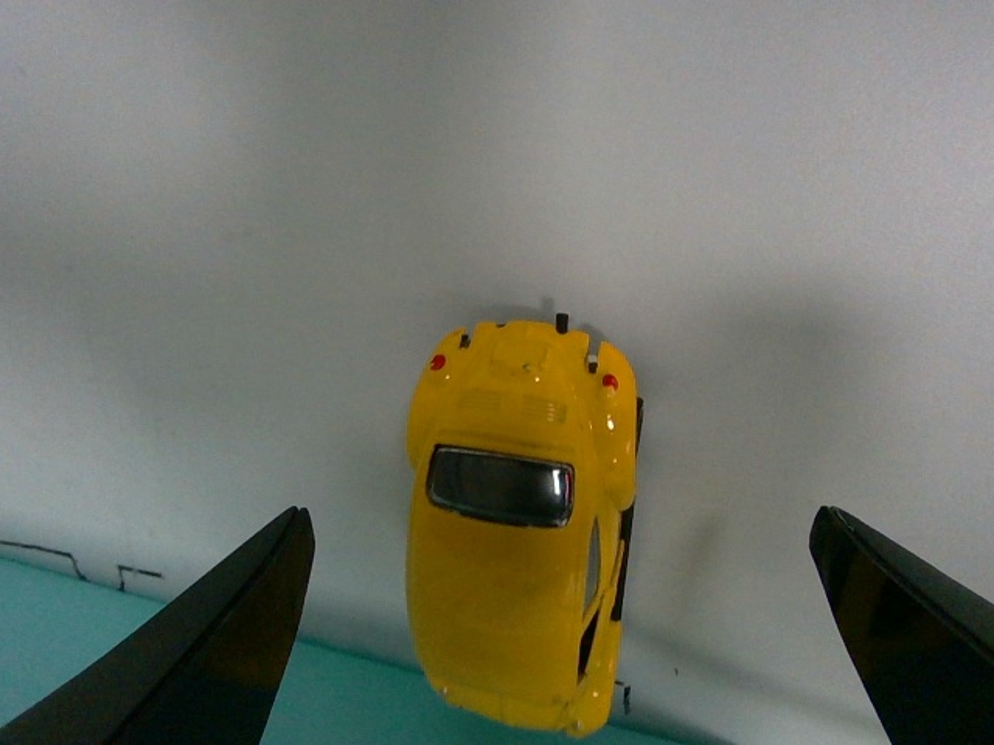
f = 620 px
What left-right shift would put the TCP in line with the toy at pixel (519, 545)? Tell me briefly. About 0.5 centimetres to the left.
